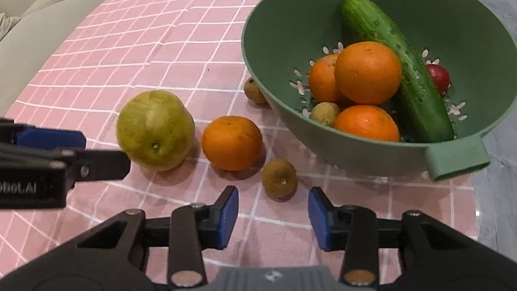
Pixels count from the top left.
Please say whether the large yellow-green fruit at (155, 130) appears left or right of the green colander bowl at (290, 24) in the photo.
Left.
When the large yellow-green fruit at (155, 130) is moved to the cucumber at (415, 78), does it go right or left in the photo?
Right.
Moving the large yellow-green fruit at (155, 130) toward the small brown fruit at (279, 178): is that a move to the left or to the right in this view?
Right.
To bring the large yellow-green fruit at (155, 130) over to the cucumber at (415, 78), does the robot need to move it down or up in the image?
Up.
